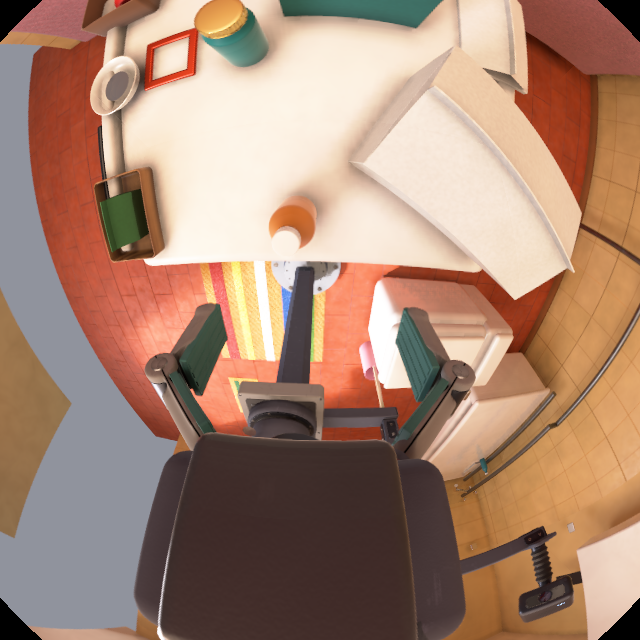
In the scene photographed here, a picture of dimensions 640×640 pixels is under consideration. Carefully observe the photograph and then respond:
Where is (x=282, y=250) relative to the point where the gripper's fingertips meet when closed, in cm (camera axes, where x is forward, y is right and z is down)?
(12.3, -3.5, -7.4)

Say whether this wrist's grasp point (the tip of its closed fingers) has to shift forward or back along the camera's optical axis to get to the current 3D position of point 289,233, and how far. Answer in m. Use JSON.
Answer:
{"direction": "forward", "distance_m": 0.112}

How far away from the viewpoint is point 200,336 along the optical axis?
0.349 ft

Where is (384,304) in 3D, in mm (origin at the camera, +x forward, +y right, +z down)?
(1178, 305, -73)

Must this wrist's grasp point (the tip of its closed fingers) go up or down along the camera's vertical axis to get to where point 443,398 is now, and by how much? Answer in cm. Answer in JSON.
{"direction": "down", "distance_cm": 2.7}

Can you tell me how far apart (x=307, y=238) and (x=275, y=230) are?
0.041 metres

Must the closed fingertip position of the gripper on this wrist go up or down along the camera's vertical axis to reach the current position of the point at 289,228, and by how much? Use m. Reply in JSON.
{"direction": "up", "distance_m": 0.097}

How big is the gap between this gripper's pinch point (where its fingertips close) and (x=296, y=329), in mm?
694

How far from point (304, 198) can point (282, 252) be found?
0.136 m

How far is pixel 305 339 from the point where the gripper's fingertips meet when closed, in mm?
658

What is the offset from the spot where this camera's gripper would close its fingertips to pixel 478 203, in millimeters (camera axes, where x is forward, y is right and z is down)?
(67, 164, -118)

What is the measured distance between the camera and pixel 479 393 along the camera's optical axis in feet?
4.213

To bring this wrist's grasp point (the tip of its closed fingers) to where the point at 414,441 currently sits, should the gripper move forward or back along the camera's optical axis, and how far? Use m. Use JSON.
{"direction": "back", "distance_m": 0.064}

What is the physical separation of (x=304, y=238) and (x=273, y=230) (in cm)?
3.9

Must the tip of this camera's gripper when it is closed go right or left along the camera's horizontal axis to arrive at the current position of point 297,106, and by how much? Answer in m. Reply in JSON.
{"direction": "left", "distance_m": 0.027}

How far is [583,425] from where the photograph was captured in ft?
3.074

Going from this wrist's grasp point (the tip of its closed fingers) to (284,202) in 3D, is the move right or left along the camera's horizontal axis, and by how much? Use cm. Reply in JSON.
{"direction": "left", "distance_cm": 4.3}

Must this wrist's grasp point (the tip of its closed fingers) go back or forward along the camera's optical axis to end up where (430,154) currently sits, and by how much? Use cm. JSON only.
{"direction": "forward", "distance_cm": 4.4}

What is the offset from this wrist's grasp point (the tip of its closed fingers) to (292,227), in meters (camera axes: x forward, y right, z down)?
(0.125, -0.025, -0.101)

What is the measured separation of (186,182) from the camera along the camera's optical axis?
335 millimetres
